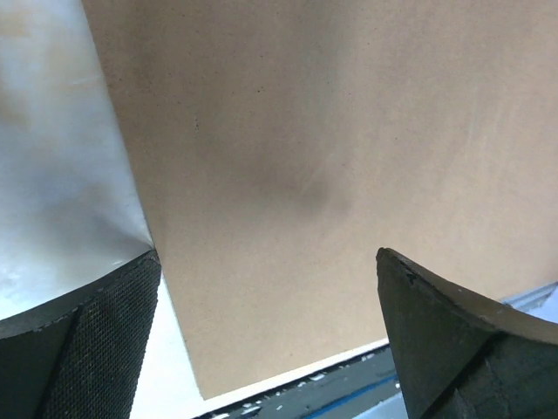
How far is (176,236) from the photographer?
14.3 cm

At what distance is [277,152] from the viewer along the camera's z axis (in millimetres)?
142

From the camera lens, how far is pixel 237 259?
0.166 metres

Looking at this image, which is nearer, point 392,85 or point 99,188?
point 99,188

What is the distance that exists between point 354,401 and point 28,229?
0.380 m

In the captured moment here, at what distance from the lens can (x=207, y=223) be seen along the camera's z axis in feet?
0.479

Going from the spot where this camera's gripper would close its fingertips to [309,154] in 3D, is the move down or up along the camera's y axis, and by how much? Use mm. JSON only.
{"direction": "up", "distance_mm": 41}

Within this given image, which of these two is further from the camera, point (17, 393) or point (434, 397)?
point (434, 397)

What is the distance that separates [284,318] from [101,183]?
5.39 inches

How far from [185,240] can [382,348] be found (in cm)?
28.3

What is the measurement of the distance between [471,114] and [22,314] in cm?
20.1

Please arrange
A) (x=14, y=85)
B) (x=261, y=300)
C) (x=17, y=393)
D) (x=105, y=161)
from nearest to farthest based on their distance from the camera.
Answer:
(x=17, y=393), (x=14, y=85), (x=105, y=161), (x=261, y=300)

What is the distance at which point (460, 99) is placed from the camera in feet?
0.589

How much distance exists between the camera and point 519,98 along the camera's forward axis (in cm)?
20.3

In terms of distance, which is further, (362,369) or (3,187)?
(362,369)

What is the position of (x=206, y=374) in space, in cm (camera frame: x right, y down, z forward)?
(-4.2, 9.4, 21.3)

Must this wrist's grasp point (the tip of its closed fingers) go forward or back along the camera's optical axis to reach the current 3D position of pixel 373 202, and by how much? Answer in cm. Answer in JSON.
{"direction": "forward", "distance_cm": 4.3}

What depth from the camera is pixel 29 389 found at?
65mm

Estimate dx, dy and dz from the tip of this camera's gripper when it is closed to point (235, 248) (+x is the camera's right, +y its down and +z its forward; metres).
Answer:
(-0.014, -0.003, 0.012)

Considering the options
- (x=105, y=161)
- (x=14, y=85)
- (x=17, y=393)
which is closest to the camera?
(x=17, y=393)

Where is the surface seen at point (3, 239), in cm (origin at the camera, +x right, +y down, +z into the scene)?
(-8.3, 0.9, 11.0)

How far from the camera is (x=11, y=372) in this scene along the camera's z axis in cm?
6.1

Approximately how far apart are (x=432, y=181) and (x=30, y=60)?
18.9 cm

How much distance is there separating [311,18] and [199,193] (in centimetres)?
6.9

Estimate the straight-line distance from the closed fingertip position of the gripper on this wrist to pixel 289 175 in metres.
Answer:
0.034

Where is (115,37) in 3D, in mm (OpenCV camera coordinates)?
(-43, -45, 96)

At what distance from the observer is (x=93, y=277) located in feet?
0.445
